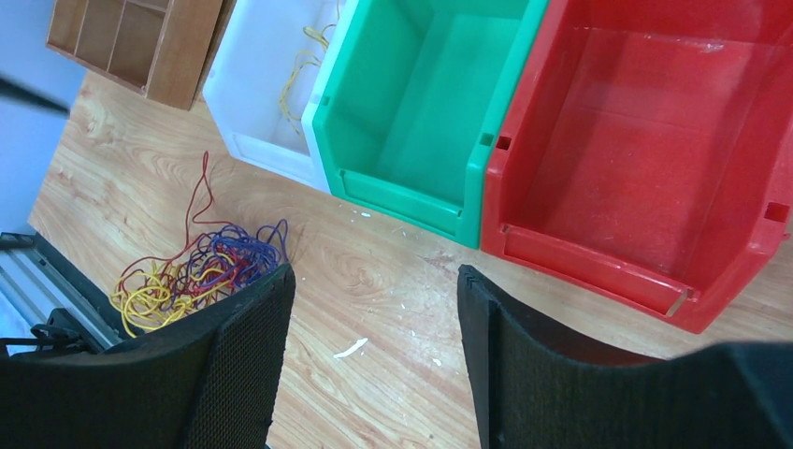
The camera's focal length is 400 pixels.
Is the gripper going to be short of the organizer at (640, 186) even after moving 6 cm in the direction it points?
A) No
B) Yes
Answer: B)
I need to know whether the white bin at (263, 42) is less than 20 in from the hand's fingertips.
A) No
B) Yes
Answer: B)
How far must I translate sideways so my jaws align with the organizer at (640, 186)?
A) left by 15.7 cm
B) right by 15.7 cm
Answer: B)
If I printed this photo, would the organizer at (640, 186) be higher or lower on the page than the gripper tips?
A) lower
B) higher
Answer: B)
